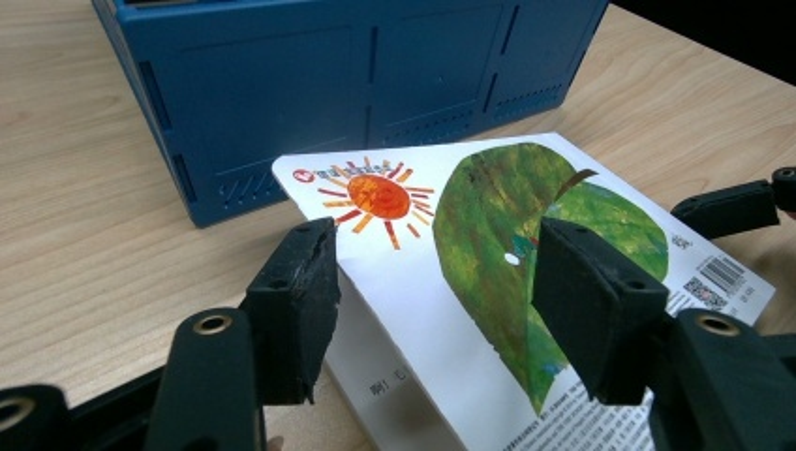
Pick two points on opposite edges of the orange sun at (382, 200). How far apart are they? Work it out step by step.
Real span ≈ 4.3 cm
Endpoints: (326, 177), (429, 219)
Span in pixels = √((429 - 326)² + (219 - 177)²) = 111 px
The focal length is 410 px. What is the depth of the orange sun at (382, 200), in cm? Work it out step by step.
Distance = focal length · real span / span in pixels = 410 · 4.3 / 111 = 15.9 cm
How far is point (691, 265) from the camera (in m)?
0.172
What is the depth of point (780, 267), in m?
0.209
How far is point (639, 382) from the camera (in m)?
0.071
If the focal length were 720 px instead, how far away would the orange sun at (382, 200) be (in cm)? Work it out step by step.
Distance = focal length · real span / span in pixels = 720 · 4.3 / 111 = 27.9 cm
